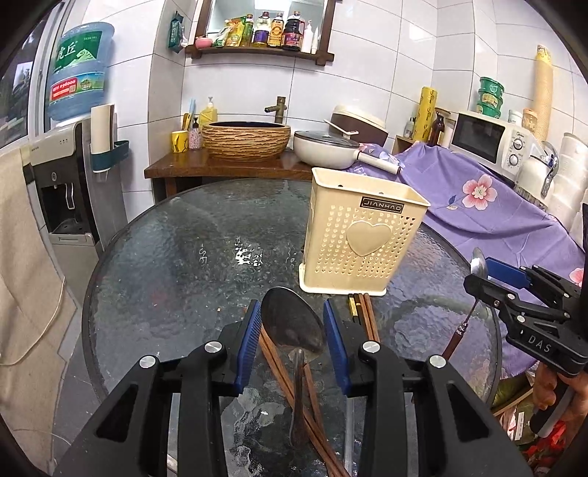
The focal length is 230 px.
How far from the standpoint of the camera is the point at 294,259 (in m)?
0.371

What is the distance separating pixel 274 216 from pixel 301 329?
1.236 feet

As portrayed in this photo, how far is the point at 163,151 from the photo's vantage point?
0.854m

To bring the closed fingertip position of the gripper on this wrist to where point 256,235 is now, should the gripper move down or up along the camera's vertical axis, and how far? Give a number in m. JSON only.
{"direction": "up", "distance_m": 0.056}

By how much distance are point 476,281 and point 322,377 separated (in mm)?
176

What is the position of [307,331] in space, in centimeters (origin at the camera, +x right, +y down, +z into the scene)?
(0.8, 5.2, 13.3)

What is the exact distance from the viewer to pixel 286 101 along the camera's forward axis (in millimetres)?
1030

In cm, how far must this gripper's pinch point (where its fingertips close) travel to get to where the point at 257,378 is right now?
12.6

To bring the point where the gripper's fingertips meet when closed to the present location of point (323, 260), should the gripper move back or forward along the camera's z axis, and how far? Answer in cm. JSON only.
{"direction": "forward", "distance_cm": 14.9}

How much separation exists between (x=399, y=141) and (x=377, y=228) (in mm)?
1274

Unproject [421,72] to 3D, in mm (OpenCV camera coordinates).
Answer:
(819, -1114, 936)

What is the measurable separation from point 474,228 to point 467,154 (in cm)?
45.4

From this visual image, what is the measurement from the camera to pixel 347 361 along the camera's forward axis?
7.2 cm

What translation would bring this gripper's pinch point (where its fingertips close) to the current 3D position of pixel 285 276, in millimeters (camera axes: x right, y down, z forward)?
(-12, 9, 202)

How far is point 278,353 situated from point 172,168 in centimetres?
78.3

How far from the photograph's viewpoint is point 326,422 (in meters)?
0.164

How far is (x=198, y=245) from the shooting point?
14.42 inches

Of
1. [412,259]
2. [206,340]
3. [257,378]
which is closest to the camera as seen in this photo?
[257,378]

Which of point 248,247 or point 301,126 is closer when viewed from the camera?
point 248,247

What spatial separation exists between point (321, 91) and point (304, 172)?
24.45 inches

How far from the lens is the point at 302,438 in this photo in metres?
0.146

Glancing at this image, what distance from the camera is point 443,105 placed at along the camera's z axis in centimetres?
92.4

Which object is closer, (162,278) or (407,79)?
(162,278)

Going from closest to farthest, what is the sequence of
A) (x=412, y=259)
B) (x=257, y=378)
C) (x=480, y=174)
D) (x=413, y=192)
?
(x=257, y=378) < (x=413, y=192) < (x=412, y=259) < (x=480, y=174)

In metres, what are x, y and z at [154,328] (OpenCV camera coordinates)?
(-0.167, 0.099, 0.221)

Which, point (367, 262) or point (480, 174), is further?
point (480, 174)

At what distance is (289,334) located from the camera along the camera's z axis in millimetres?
132
